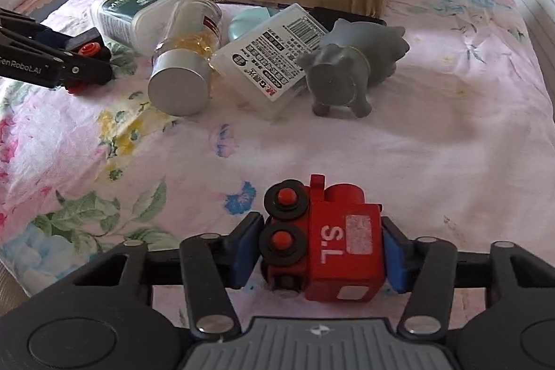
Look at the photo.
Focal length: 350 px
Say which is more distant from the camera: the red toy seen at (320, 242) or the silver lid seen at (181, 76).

the silver lid

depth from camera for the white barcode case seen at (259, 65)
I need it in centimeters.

21.5 centimeters

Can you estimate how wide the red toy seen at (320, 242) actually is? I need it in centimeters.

4.3 centimeters

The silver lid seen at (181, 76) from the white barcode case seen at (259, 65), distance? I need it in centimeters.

5.0 centimeters

